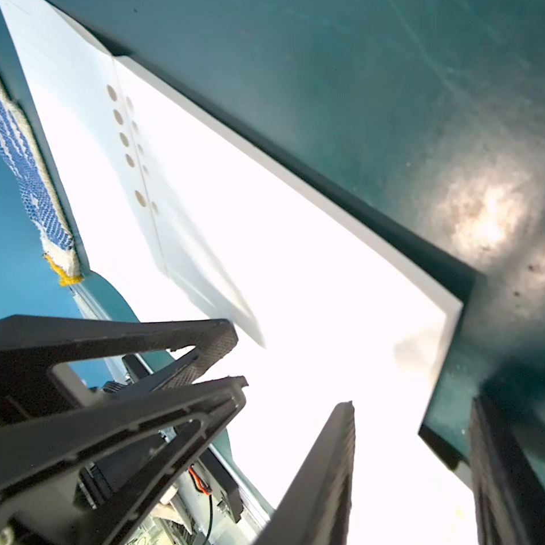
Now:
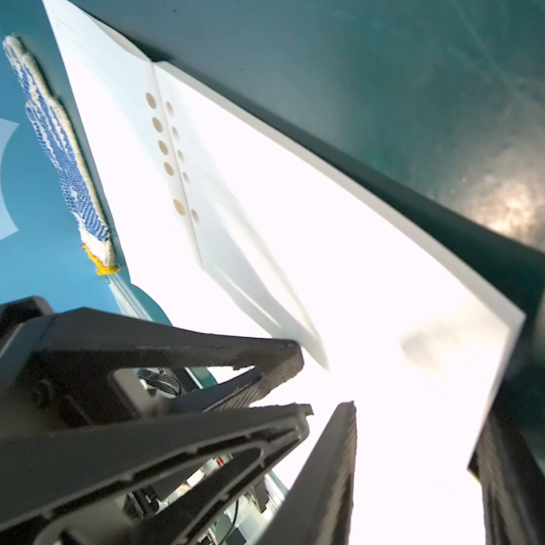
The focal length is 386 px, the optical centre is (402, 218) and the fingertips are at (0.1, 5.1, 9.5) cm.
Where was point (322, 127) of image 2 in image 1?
[276, 125]
